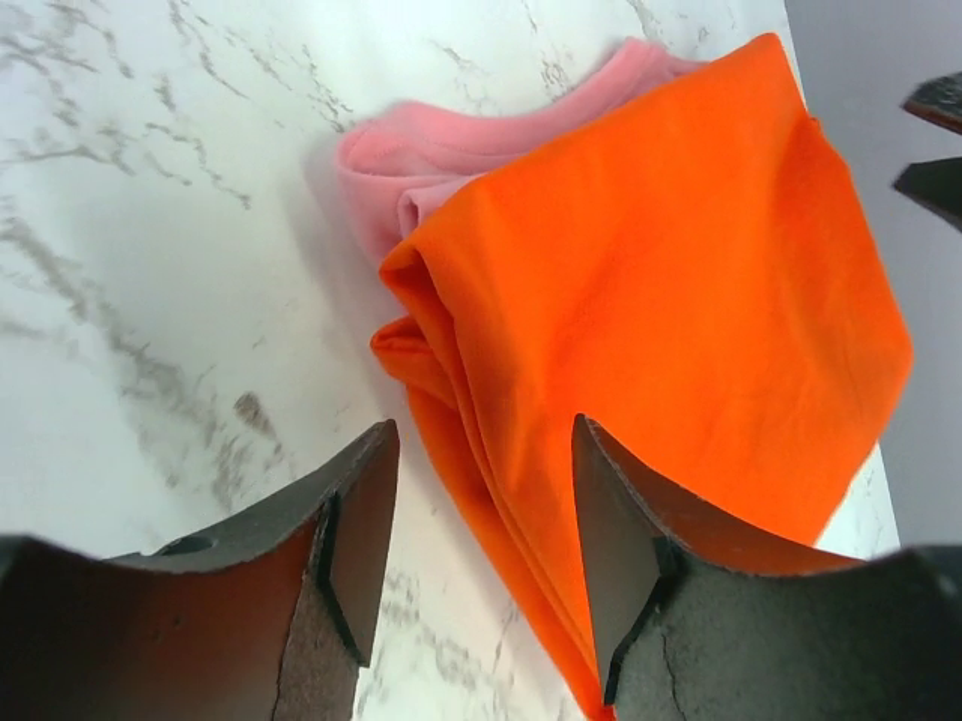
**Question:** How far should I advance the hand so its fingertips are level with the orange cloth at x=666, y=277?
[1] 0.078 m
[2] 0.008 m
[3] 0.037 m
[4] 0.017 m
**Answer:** 1

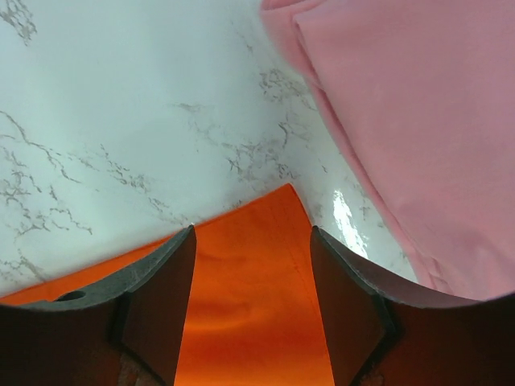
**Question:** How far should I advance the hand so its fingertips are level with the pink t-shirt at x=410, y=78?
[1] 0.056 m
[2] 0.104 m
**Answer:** 1

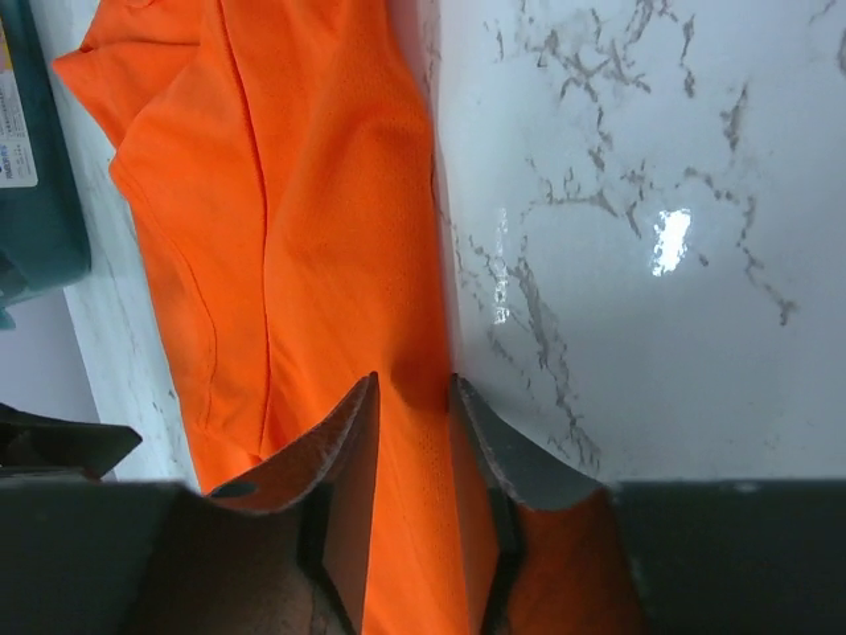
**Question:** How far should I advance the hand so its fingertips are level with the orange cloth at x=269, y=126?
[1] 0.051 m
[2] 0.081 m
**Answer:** 2

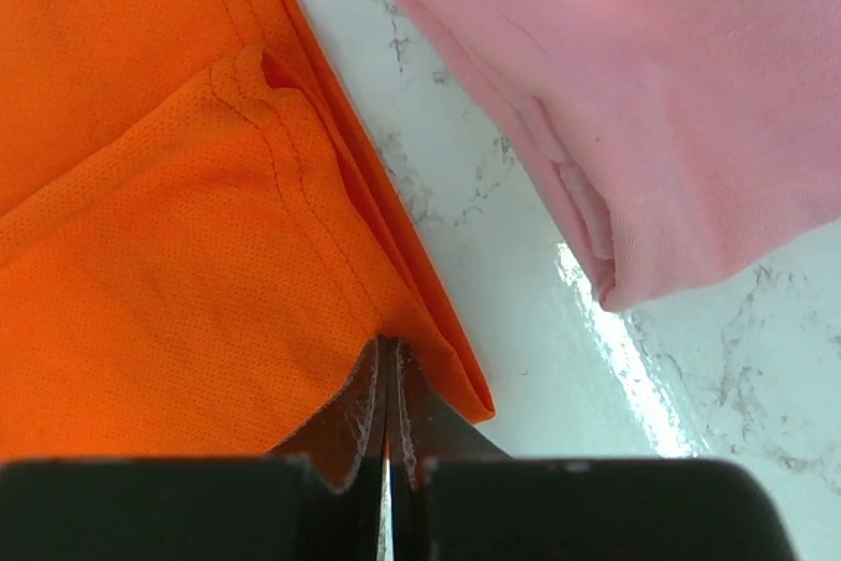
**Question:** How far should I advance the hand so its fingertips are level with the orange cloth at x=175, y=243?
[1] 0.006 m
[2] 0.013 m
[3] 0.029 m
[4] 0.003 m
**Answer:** 3

